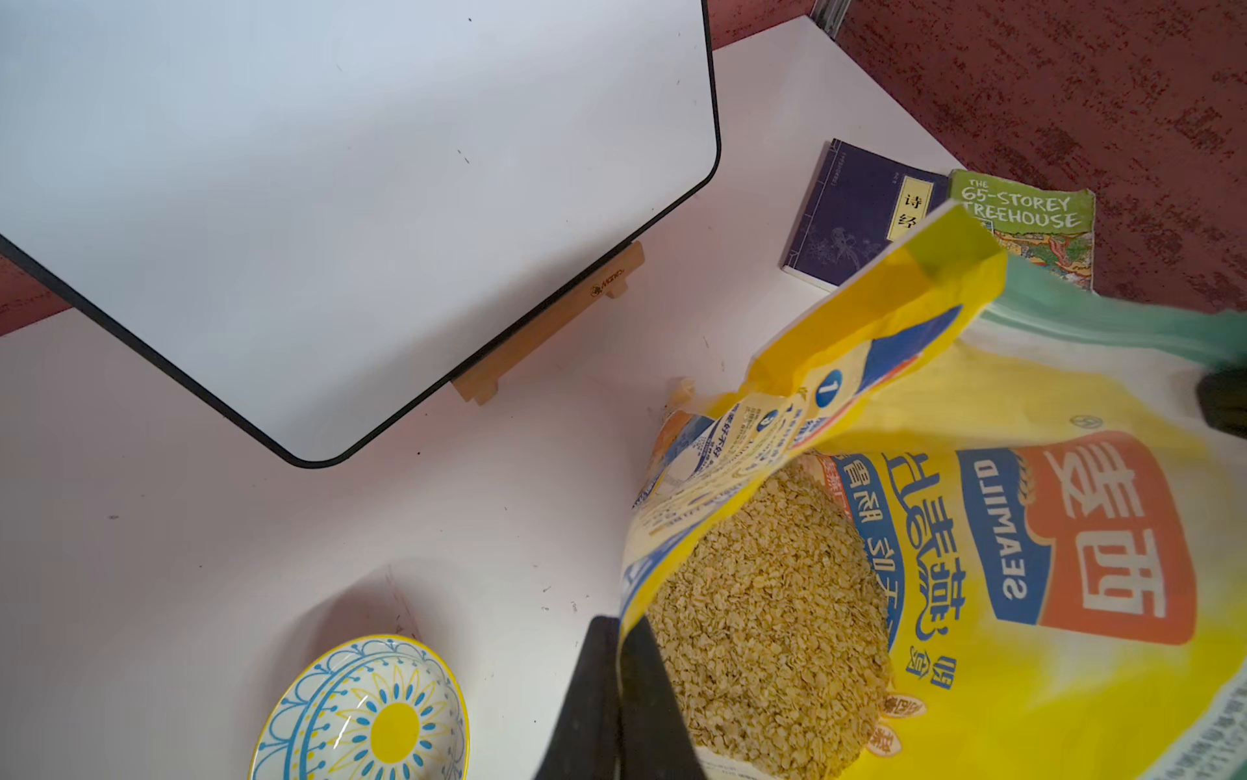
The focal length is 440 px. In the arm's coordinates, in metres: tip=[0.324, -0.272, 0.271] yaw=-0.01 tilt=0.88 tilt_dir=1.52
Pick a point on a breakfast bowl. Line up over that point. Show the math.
Breakfast bowl: at (370, 719)
Where the gripper would land: (602, 602)
Offset right in the image ≈ -0.155 m
Offset up in the image ≈ -0.067 m
Image right, in the arm's axes = (cos(yaw), sin(yaw)) = (cos(-0.01), sin(-0.01)) = (1.000, -0.010)
Image up, in the arm's axes = (-sin(yaw), cos(yaw)) = (0.010, 1.000)
Move = offset right × image right + offset up × image up = -0.155 × (1.000, -0.010) + (-0.067) × (0.010, 1.000) = (-0.156, -0.065) m
Target = tip + move = (0.324, -0.272) + (-0.156, -0.065) = (0.168, -0.337) m
Distance to move = √((-0.156)² + (-0.065)²) = 0.169 m
Already lined up (within 0.02 m)? 0.169 ≥ 0.02, so no
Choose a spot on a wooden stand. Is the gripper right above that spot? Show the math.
Wooden stand: at (608, 283)
Where the gripper would land: (602, 602)
Offset right in the image ≈ 0.002 m
Offset up in the image ≈ 0.232 m
Image right, in the arm's axes = (cos(yaw), sin(yaw)) = (cos(-0.01), sin(-0.01)) = (1.000, -0.010)
Image up, in the arm's axes = (-sin(yaw), cos(yaw)) = (0.010, 1.000)
Move = offset right × image right + offset up × image up = 0.002 × (1.000, -0.010) + 0.232 × (0.010, 1.000) = (0.004, 0.232) m
Target = tip + move = (0.324, -0.272) + (0.004, 0.232) = (0.328, -0.040) m
Distance to move = √(0.004² + 0.232²) = 0.232 m
Lined up (within 0.02 m)? 0.232 ≥ 0.02, so no
